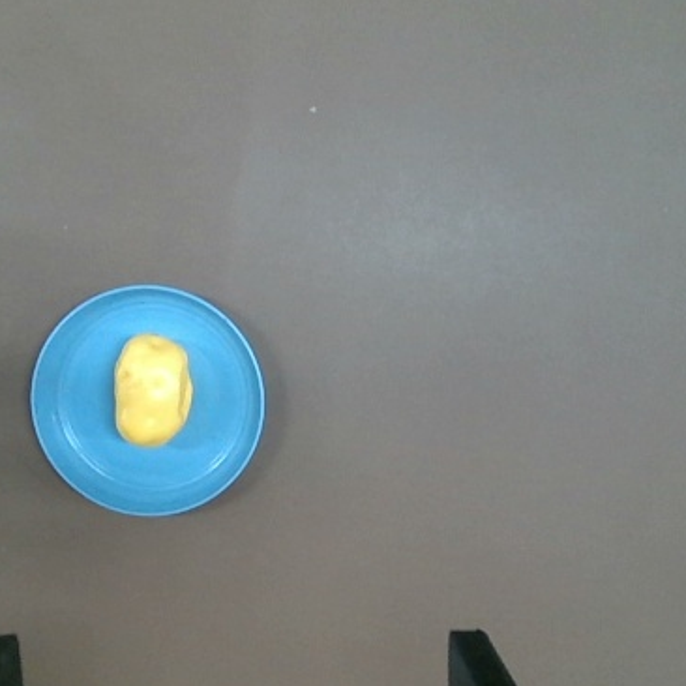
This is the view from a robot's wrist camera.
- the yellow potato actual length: 0.092 meters.
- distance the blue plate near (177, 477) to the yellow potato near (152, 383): 0.098 meters.
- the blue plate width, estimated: 0.196 meters.
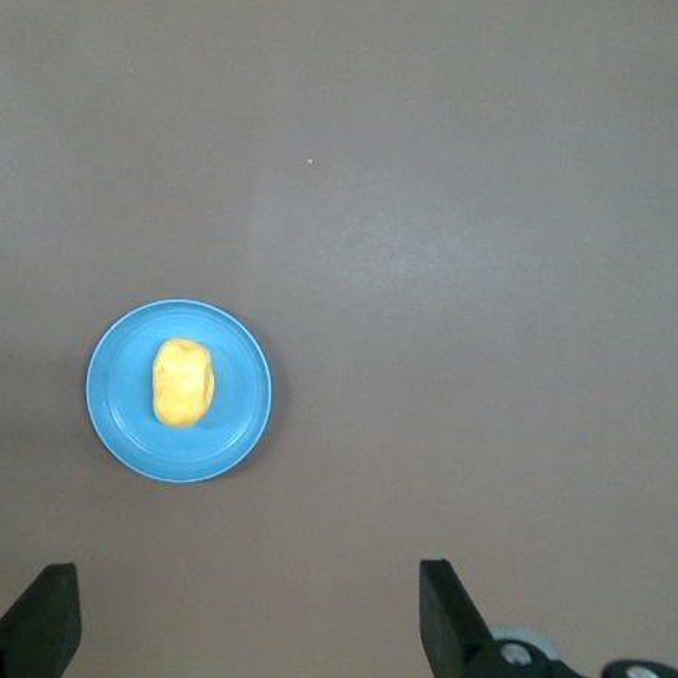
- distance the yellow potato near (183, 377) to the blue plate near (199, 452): 0.098 meters.
